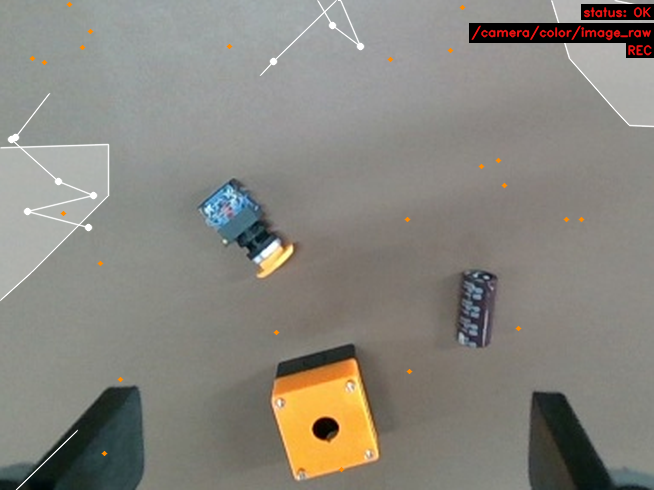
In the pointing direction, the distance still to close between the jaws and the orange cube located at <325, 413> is fourteen inches.
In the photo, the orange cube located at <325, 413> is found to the left of the gripper.
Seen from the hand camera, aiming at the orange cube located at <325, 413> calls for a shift down.
